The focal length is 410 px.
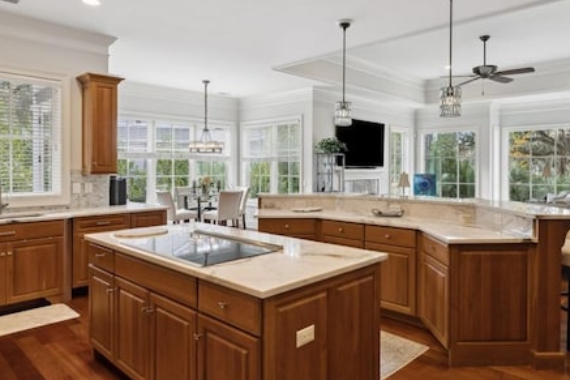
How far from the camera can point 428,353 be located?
3057mm

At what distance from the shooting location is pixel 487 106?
872 centimetres

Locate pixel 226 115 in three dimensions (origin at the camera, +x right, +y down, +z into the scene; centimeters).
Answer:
(-126, -162, 889)

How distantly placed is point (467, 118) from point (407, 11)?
5993 mm

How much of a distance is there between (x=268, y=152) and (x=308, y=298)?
22.3ft

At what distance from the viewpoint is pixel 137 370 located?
8.11ft

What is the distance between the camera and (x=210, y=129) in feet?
28.7

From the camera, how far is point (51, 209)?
4.61 metres

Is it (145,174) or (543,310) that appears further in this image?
(145,174)

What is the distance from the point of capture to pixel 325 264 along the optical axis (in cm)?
207

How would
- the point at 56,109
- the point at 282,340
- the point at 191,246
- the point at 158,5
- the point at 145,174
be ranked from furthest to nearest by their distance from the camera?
the point at 145,174
the point at 56,109
the point at 158,5
the point at 191,246
the point at 282,340

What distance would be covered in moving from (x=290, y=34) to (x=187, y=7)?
1.26 m

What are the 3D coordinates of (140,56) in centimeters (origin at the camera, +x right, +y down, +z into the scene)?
(-200, -186, 573)

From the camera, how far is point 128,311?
2534 millimetres

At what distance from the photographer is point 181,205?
796 cm

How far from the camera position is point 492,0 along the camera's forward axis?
11.7 ft

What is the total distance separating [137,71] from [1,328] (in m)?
4.22

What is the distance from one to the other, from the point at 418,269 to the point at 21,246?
3578mm

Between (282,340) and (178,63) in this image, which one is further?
(178,63)

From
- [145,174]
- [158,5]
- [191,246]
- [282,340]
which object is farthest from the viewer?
[145,174]

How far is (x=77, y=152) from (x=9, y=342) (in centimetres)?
214

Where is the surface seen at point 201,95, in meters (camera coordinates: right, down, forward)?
(-1.70, -1.93, 8.42)
